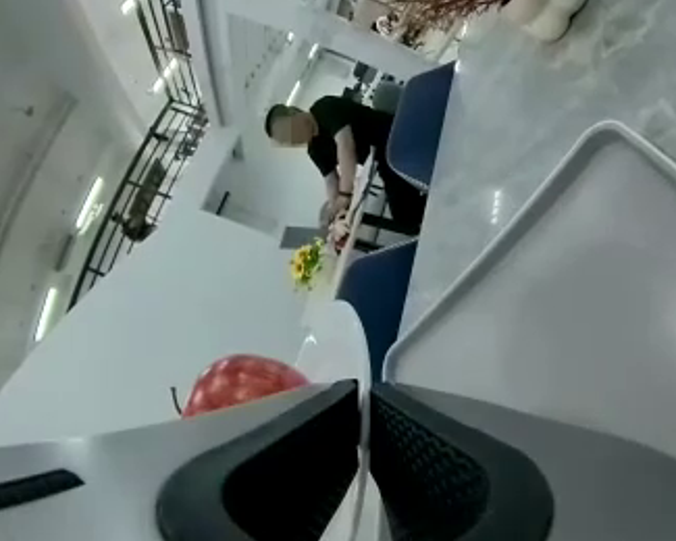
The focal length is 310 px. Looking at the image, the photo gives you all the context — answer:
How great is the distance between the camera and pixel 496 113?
1.175 ft

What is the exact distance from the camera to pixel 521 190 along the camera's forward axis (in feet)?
0.911

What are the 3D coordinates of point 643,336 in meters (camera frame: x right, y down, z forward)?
(0.167, 0.042, 0.130)

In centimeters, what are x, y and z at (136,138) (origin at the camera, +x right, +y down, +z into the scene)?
(-334.9, -206.3, 445.1)

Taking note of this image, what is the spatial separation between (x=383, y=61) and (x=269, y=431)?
311.2 cm

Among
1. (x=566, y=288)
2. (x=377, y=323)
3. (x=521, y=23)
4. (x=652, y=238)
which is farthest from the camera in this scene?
(x=377, y=323)

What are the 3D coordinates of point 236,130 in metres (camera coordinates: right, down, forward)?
(-1.536, -2.033, 4.276)

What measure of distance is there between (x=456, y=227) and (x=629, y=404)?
27.8 centimetres

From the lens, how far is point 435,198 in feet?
1.498

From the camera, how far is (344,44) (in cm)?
242.2

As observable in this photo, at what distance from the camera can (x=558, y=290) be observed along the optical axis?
0.197 m

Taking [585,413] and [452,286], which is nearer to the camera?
[585,413]

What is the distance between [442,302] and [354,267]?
13.28 inches

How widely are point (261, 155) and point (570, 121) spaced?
15.599ft

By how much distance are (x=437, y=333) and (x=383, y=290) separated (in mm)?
287

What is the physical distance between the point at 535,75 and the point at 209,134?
4.771 meters

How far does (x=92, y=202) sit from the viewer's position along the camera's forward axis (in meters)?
4.103

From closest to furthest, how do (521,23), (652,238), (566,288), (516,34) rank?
(652,238), (566,288), (521,23), (516,34)

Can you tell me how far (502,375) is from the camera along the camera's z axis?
0.227 meters

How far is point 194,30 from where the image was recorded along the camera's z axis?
2.530 m

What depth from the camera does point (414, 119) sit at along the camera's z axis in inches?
25.24

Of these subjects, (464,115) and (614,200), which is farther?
(464,115)
